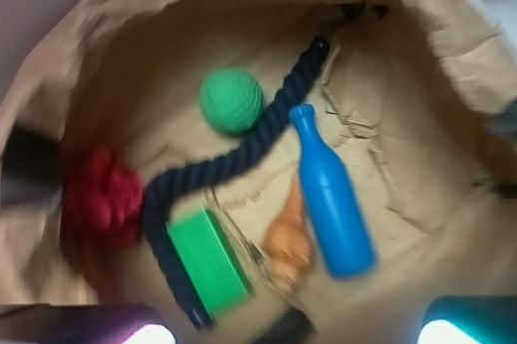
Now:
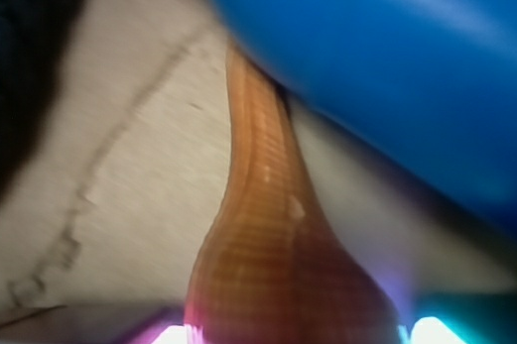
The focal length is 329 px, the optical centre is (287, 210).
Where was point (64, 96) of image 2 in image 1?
[270, 155]
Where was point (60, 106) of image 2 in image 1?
[268, 157]
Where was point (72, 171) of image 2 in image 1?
[266, 176]
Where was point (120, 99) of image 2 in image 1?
[285, 162]
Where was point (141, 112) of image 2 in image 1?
[290, 167]
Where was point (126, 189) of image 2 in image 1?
[279, 186]
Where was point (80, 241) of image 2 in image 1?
[262, 195]
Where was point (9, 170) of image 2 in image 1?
[249, 169]
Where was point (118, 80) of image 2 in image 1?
[287, 156]
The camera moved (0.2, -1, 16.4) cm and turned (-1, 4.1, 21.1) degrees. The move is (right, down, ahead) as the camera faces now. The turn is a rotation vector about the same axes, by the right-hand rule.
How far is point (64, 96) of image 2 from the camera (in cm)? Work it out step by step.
Match in image 1: (270, 155)
Lens distortion: too large to triangulate
Depth by eye ~ 6.1 cm
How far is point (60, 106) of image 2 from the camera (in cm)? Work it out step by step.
Match in image 1: (268, 157)
Lens distortion: too large to triangulate
Depth by eye ~ 6.1 cm
